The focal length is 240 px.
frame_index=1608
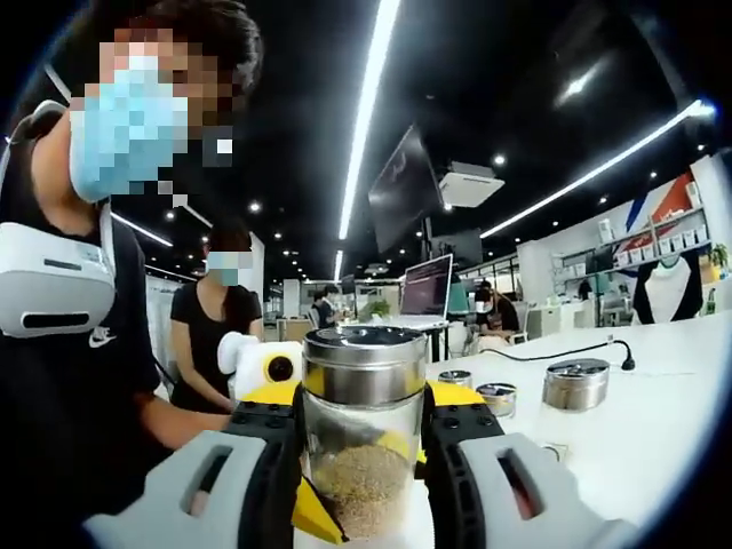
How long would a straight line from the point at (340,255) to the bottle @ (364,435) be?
I'd say 21.5 feet.

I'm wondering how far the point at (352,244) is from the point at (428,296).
I'd say 17.9 feet.

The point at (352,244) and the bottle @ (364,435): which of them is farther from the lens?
The point at (352,244) is deeper.

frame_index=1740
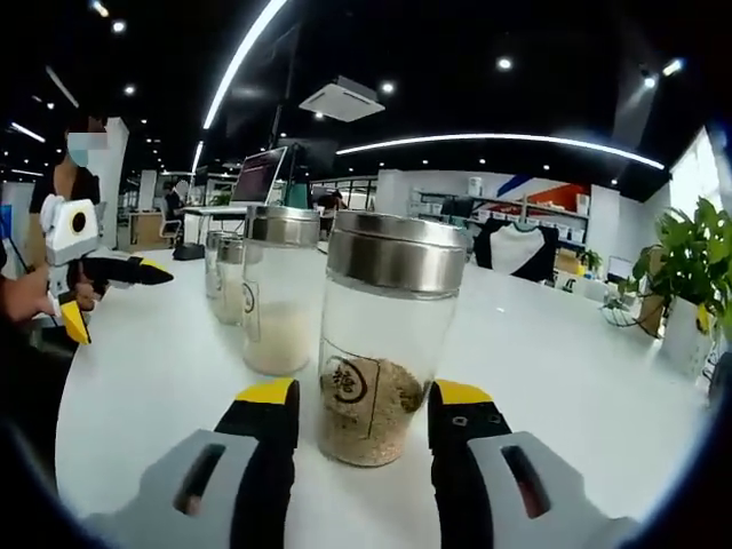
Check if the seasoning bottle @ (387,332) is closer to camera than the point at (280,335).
yes

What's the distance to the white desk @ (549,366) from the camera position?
It's about 0.7 feet away.

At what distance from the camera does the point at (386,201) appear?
Around 19.8 feet.

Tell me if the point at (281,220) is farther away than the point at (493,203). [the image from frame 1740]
no

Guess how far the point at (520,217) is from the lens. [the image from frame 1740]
I'd estimate 13.0 feet.

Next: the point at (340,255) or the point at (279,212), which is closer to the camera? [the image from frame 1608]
The point at (279,212) is closer.

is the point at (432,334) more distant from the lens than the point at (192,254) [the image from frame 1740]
no

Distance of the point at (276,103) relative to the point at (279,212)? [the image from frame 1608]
Just about 8.6 feet.

